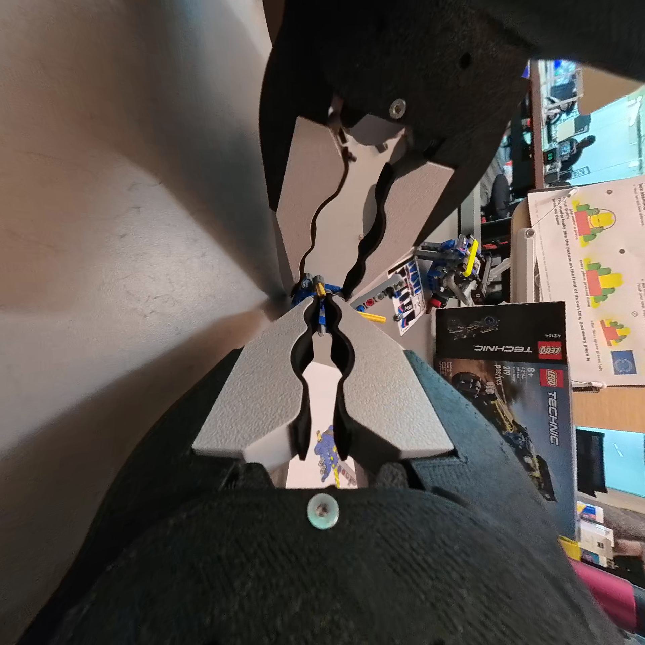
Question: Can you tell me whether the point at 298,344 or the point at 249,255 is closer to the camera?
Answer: The point at 298,344

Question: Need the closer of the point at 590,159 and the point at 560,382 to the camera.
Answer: The point at 560,382

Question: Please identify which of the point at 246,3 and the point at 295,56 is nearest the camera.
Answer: The point at 295,56

